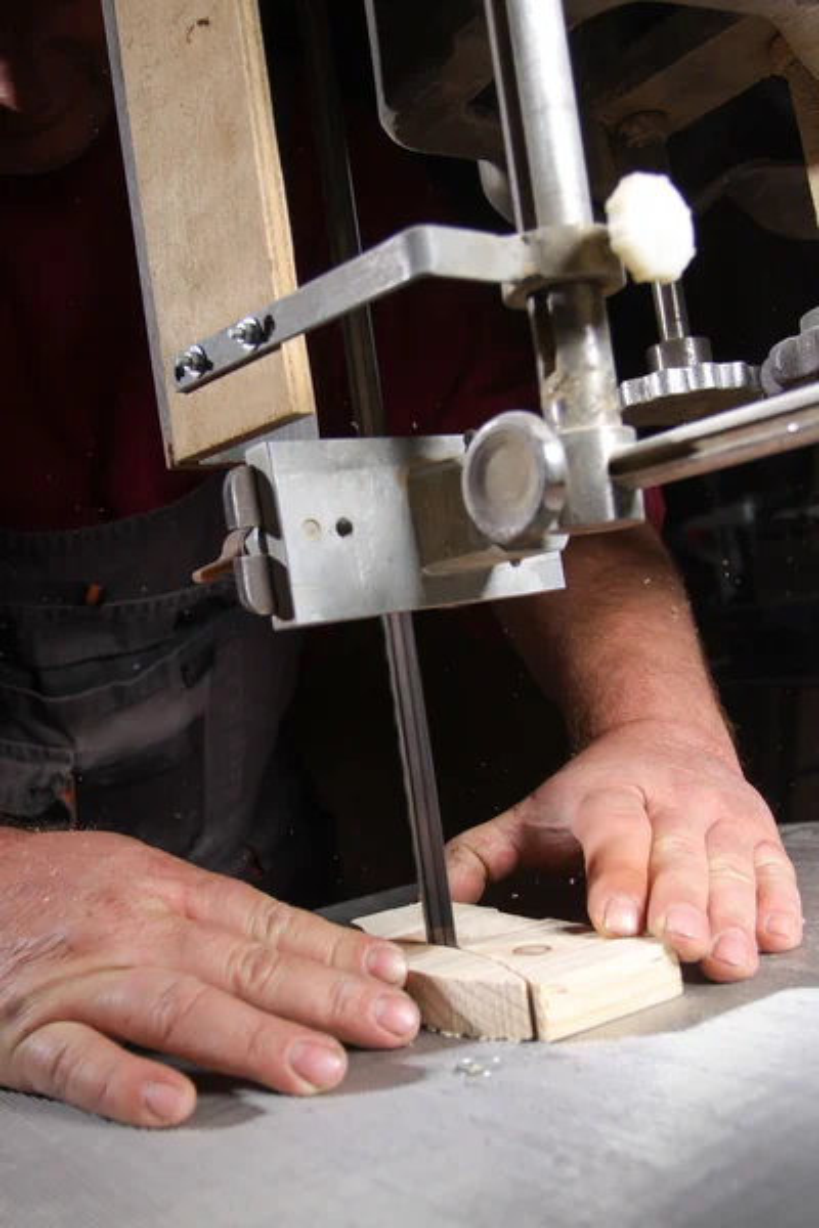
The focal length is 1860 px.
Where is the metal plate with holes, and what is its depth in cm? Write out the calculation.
Pixel: (365, 535)
Edge pixels: (263, 498), (557, 588)
Apparent size = √((557 − 263)² + (588 − 498)²) = 307 px
Actual size ≈ 9.5 cm
Depth = focal length × actual size ÷ apparent size = 1860 × 9.5 ÷ 307 = 57.6 cm
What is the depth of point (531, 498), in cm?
51.9
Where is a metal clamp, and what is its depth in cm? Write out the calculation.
Pixel: (406, 271)
Edge pixels: (177, 357), (607, 234)
Apparent size = √((607 − 177)² + (357 − 234)²) = 447 px
Actual size ≈ 12.5 cm
Depth = focal length × actual size ÷ apparent size = 1860 × 12.5 ÷ 447 = 52.0 cm
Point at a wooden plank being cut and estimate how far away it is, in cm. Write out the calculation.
Pixel: (525, 975)
Edge pixels: (357, 922), (680, 987)
Apparent size = √((680 − 357)² + (987 − 922)²) = 329 px
Actual size ≈ 10.6 cm
Depth = focal length × actual size ÷ apparent size = 1860 × 10.6 ÷ 329 = 59.9 cm
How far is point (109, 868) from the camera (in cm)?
66.3
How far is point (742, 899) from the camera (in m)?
0.651
